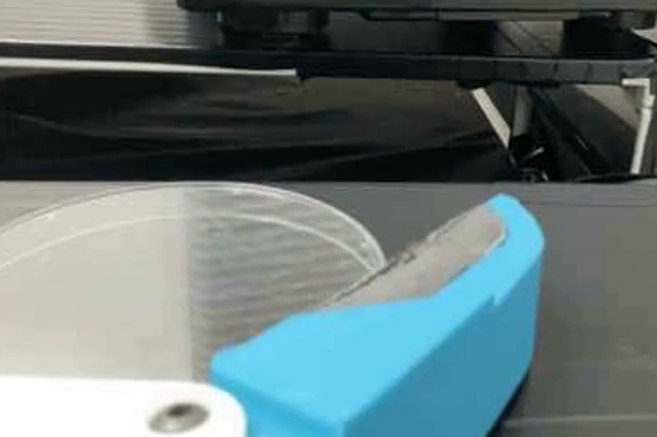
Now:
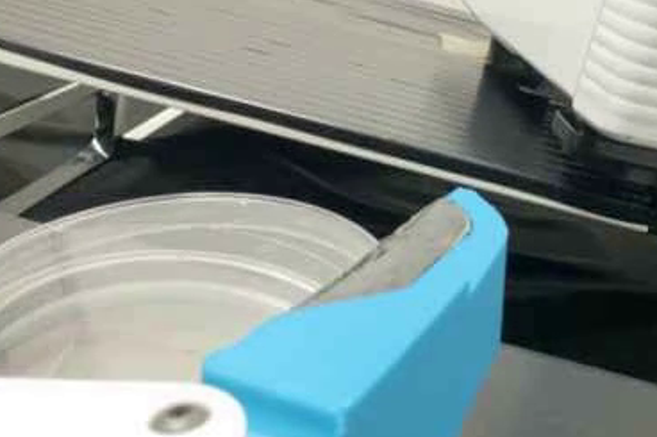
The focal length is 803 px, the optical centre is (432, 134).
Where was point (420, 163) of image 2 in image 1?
[48, 57]
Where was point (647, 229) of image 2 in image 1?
[295, 72]
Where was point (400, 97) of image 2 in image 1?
[54, 3]
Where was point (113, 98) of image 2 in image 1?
out of view
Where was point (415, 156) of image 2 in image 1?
[40, 50]
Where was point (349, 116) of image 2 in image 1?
out of view
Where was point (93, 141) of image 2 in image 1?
out of view
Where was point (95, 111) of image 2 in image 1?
out of view
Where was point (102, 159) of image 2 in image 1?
out of view
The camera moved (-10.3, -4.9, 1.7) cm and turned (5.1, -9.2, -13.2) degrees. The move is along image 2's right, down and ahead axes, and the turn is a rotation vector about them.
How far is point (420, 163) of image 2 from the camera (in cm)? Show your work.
In image 1: (48, 57)
Lens distortion: small
With the camera's turn undone = (48, 57) rotated by (-5.1, 9.2, 13.2) degrees = (215, 65)
Shift in x = 215 - 420 = -205 px
Pixels from centre = 215 - 432 = -217 px
Depth = (focal length * move right - pixels from centre * move ahead) / shift = (803 * (-10.3) - (-217) * 1.7) / (-205) = (-8270.9 - (-368.9)) / (-205) = -7902 / (-205) = 38.5 cm
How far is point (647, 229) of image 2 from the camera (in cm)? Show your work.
In image 1: (295, 72)
Lens distortion: small
With the camera's turn undone = (295, 72) rotated by (-5.1, 9.2, 13.2) degrees = (434, 129)
Shift in x = 434 - 647 = -213 px
Pixels from centre = 434 - 432 = 2 px
Depth = (focal length * move right - pixels from centre * move ahead) / shift = (803 * (-10.3) - 2 * 1.7) / (-213) = (-8270.9 - 3.4) / (-213) = -8274.3 / (-213) = 38.8 cm
